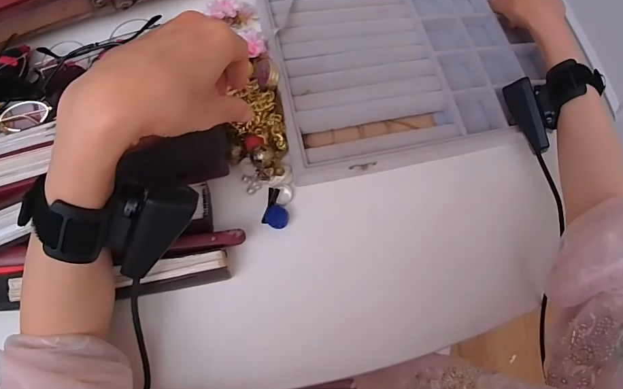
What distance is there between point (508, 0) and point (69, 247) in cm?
43.0

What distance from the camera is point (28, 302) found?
0.211 m

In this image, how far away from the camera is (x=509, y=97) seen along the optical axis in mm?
362

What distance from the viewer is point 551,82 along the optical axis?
0.326 metres

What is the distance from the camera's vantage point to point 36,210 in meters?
0.180

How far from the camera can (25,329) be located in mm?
219

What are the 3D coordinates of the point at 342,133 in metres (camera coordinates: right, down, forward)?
(0.028, -0.055, 0.374)

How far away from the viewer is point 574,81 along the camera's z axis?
0.974 ft

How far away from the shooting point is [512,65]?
16.02 inches

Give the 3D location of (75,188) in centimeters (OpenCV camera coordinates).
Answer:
(-11.1, 0.0, 17.6)

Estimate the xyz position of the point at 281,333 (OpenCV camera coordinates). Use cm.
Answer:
(-2.2, 11.2, 32.2)

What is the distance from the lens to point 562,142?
31.5 cm

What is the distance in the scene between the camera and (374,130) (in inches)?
14.94
